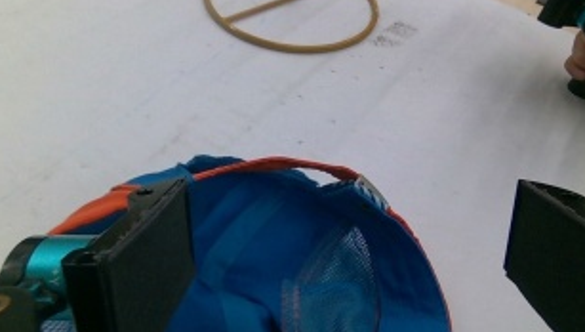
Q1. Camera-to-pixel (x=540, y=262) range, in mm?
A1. 87

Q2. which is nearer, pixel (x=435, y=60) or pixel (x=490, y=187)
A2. pixel (x=490, y=187)

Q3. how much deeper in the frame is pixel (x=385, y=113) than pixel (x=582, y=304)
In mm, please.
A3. 230

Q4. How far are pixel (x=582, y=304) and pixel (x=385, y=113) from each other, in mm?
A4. 239

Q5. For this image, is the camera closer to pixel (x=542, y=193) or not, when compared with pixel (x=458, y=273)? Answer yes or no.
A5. Yes.

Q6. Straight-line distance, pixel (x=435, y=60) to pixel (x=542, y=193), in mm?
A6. 289

